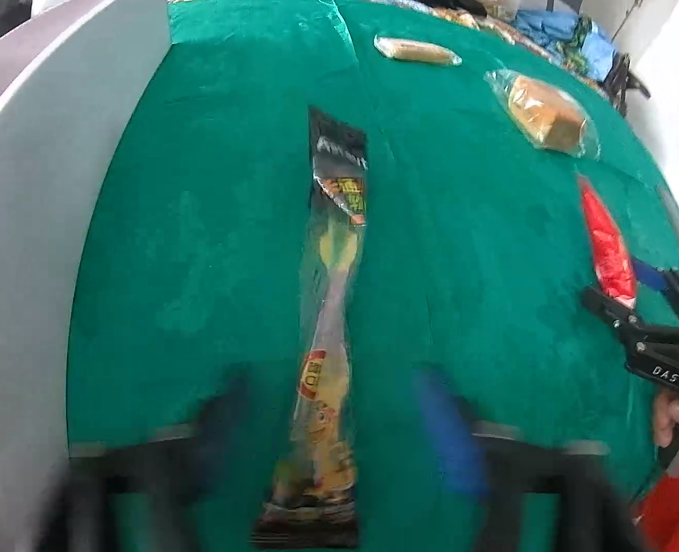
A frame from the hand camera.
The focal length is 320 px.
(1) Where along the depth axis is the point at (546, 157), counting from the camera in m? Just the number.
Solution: 0.251
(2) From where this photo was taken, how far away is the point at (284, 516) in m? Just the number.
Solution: 0.089
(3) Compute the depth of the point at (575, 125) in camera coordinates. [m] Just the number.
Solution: 0.231
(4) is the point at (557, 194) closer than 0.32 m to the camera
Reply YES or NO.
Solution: YES.
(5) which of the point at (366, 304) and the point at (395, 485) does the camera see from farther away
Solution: point at (366, 304)
